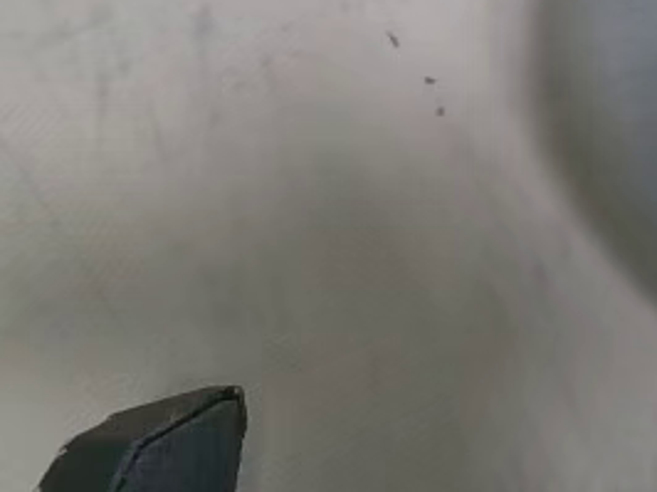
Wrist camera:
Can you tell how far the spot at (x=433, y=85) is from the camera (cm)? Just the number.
13.3

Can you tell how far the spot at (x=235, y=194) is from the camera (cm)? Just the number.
12.1

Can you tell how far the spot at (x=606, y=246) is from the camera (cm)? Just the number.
13.1

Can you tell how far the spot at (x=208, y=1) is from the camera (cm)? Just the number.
12.9

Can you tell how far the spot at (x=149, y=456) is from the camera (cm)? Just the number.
7.8

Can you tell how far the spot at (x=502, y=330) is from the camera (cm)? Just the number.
12.3

